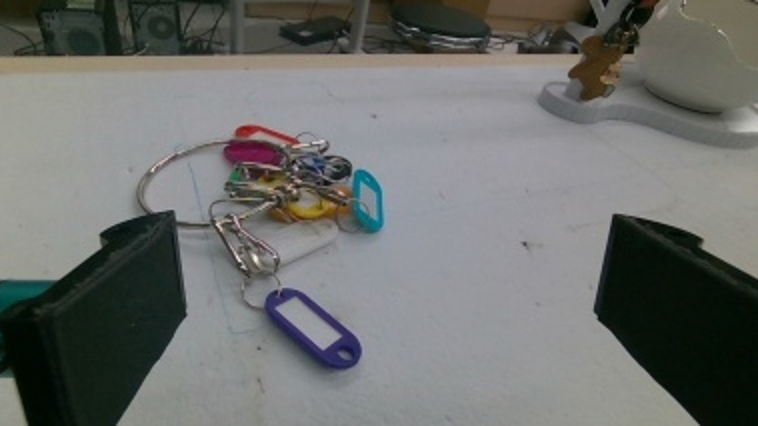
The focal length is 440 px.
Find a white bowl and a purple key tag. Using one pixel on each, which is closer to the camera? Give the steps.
White bowl: at (703, 51), depth: about 38.1 cm
Purple key tag: at (309, 325), depth: about 18.5 cm
Compare the depths: 18.5 < 38.1
Closer to the camera: purple key tag
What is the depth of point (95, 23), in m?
1.24
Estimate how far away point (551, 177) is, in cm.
31.5
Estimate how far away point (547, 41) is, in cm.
233.0
